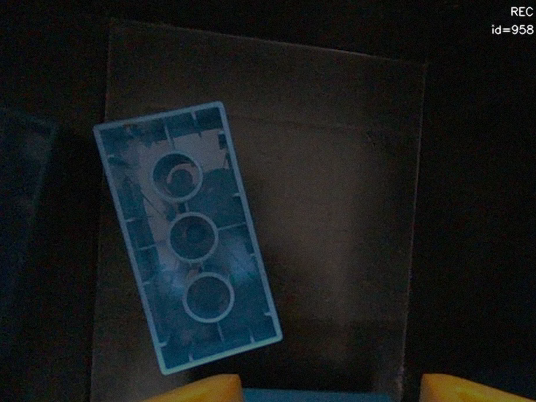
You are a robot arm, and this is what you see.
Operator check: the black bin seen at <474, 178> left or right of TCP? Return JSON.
{"value": "right"}

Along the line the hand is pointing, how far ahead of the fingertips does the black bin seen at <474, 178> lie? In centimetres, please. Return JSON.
{"value_cm": 4.7}

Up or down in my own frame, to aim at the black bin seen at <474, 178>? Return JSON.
{"value": "up"}

